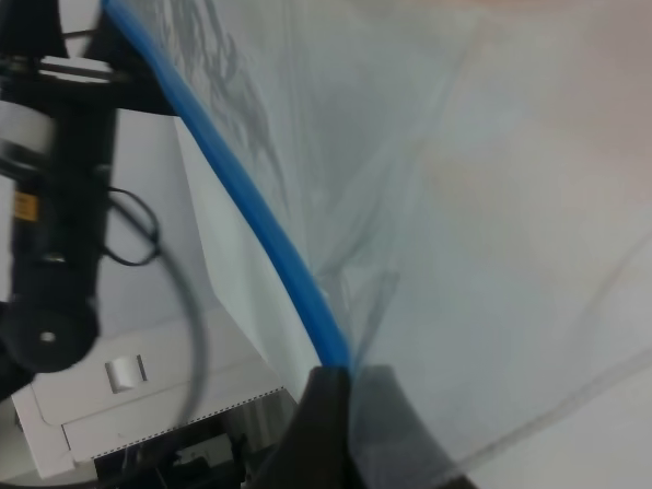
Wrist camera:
Roughly how far is the spot at pixel column 175, row 371 from the spot at pixel column 116, row 361 in the actual scene, in feet?

0.4 ft

Is the spot at pixel column 515, row 137 further back in the scene than the spot at pixel column 116, row 361?

No

For the log: distance between the spot at pixel column 104, row 437 and the spot at pixel column 169, row 385, in feet?

0.5 ft

